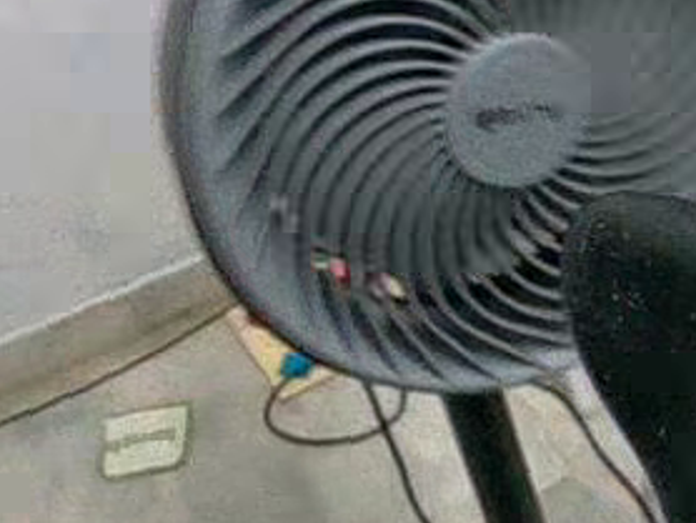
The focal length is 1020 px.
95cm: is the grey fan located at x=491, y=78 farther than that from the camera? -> no
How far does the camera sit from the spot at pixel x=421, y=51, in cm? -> around 38.0cm
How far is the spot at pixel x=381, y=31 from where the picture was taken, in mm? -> around 375mm
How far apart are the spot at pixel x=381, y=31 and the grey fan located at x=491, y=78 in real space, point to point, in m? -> around 0.045m
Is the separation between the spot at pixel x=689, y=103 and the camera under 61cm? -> yes
